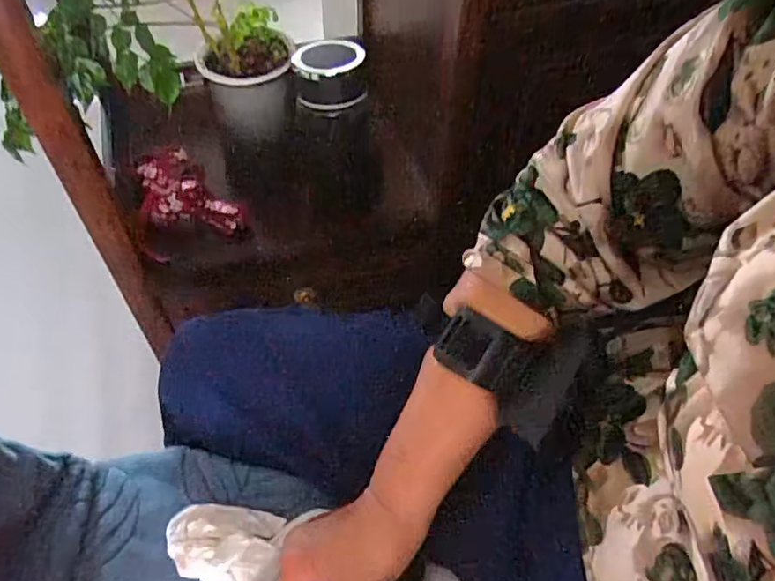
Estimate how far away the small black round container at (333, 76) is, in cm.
61.9
